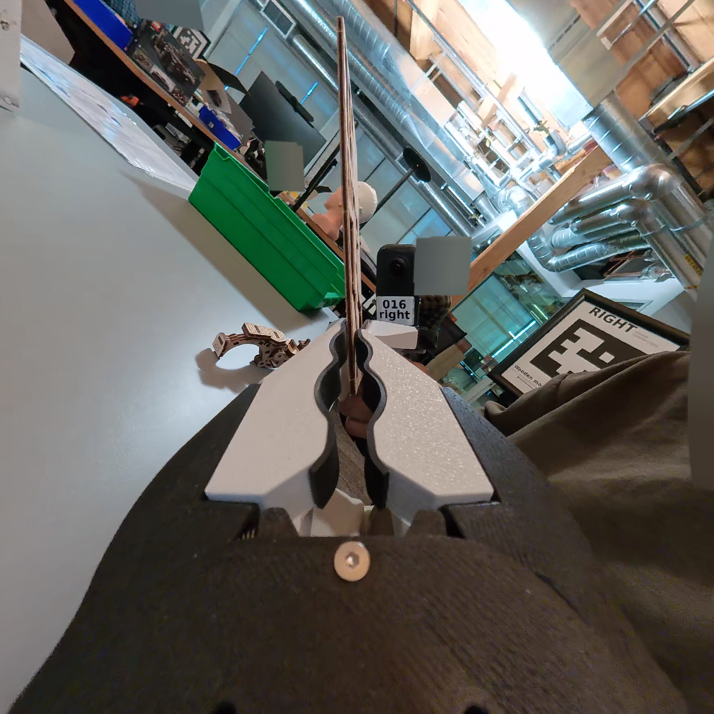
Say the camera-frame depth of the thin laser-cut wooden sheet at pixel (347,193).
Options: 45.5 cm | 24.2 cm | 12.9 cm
12.9 cm
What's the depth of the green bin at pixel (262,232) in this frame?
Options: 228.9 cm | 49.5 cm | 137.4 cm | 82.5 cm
49.5 cm
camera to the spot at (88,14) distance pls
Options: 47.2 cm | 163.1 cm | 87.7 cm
163.1 cm
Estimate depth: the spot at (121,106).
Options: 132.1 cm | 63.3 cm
63.3 cm
